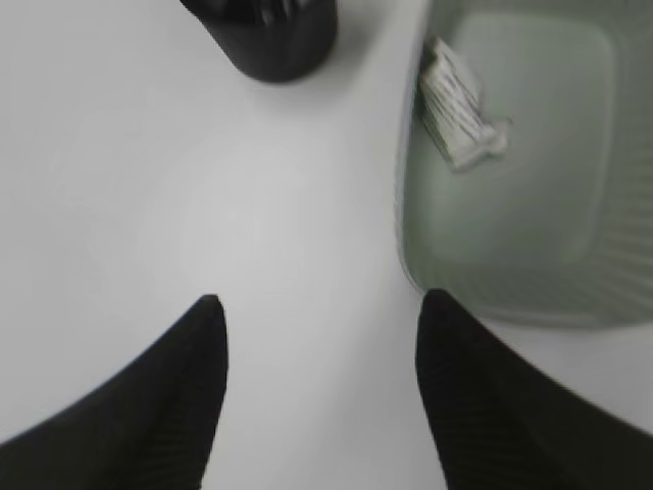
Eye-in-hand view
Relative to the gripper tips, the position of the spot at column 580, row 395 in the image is lower.
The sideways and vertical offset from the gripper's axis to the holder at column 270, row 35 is 0.023 m left and 0.056 m up.
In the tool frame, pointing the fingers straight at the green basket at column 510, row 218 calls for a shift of 0.121 m right and 0.053 m down.
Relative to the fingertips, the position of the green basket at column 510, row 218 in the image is higher.
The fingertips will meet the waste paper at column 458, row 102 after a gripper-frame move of 0.078 m right, 0.020 m up and 0.181 m forward.
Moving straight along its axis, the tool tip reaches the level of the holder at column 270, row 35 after 0.171 m.
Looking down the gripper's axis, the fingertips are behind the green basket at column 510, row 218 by 0.187 m.
